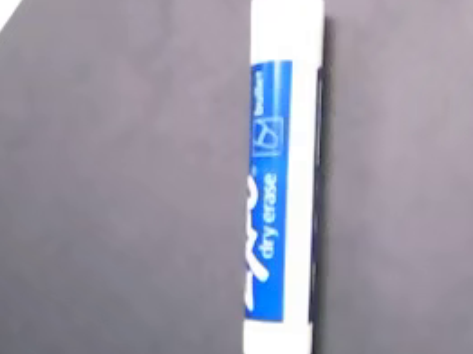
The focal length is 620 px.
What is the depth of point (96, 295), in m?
0.20
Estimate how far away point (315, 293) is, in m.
0.16
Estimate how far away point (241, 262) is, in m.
0.17
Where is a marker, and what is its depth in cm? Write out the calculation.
Location: (287, 17)
Endpoints: (246, 236), (313, 238)
Span in pixels = √((313 - 246)² + (238 - 236)²) = 67 px
Actual span ≈ 1.6 cm
Distance from the camera = focal length · actual span / span in pixels = 620 · 1.6 / 67 = 14.8 cm
